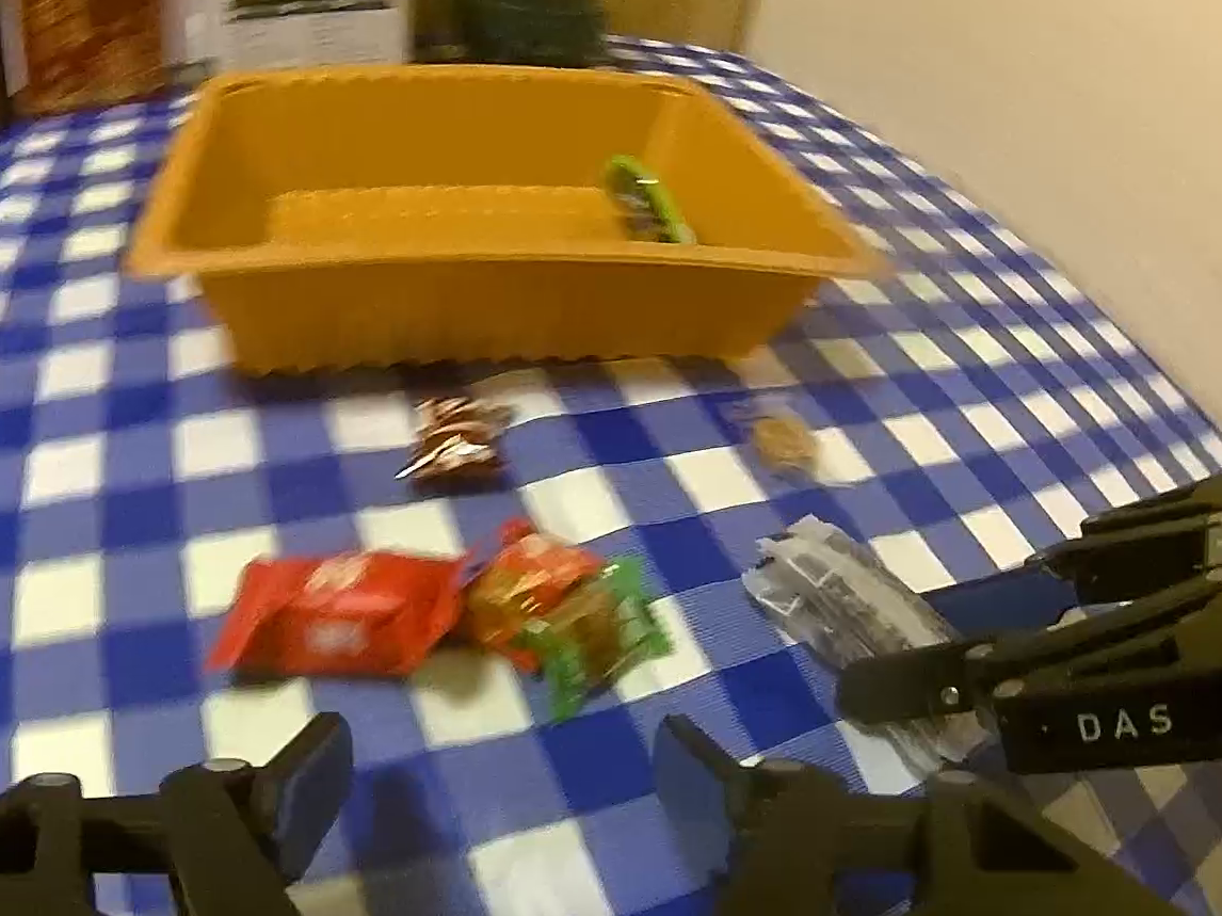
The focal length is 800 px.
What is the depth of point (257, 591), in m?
0.199
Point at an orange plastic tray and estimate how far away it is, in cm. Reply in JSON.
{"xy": [346, 213], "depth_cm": 37.5}
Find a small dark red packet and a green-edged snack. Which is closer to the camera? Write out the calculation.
Small dark red packet: at (352, 613), depth ≈ 18.8 cm
Green-edged snack: at (600, 627), depth ≈ 20.9 cm
Compare the depths: 18.8 < 20.9
Answer: small dark red packet
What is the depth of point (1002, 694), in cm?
13.7
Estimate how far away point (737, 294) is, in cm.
28.4
